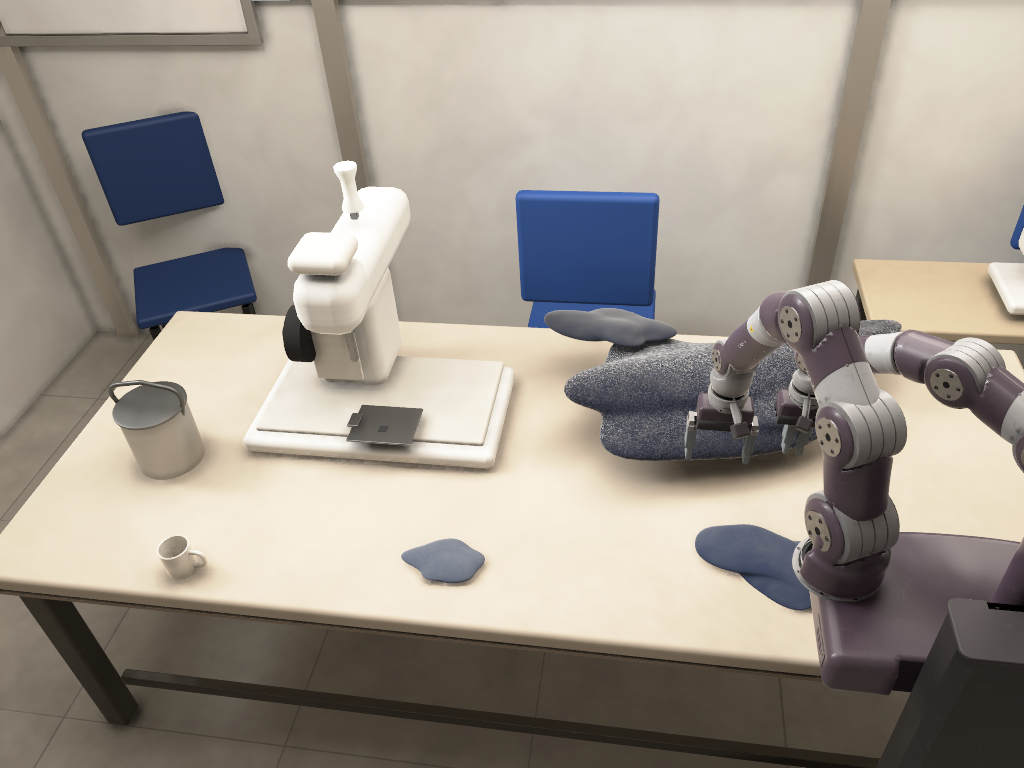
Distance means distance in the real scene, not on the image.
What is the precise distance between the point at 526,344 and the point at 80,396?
2263 mm

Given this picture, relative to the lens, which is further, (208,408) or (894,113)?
(894,113)

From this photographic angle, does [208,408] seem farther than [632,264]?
No

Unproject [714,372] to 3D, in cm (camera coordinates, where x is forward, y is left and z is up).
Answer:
(145.6, -35.0, 2.0)

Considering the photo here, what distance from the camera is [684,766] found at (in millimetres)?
2303

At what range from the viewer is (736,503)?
2.020 metres

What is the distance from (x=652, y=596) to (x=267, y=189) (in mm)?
2412

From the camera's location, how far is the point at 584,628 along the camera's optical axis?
177.8 centimetres

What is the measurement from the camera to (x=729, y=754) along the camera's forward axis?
2.117 metres

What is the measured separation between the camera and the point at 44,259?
3706 millimetres

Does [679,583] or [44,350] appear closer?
[679,583]

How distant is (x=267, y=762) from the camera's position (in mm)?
2377

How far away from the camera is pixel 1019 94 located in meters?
2.752

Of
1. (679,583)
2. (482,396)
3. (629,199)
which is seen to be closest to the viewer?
(679,583)

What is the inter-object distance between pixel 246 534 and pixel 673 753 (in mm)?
1308

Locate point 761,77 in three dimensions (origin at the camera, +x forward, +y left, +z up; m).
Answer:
(2.844, -0.843, 1.036)

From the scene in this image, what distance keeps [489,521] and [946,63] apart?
2123mm

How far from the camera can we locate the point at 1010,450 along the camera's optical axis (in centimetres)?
210.4

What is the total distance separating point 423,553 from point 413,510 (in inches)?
5.91

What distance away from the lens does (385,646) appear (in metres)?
2.645

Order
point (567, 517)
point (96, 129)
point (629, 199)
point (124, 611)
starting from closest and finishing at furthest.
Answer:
point (567, 517) < point (629, 199) < point (124, 611) < point (96, 129)

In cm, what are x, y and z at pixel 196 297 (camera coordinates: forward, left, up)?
(335.1, 125.6, 34.4)

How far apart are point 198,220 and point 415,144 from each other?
3.479 ft
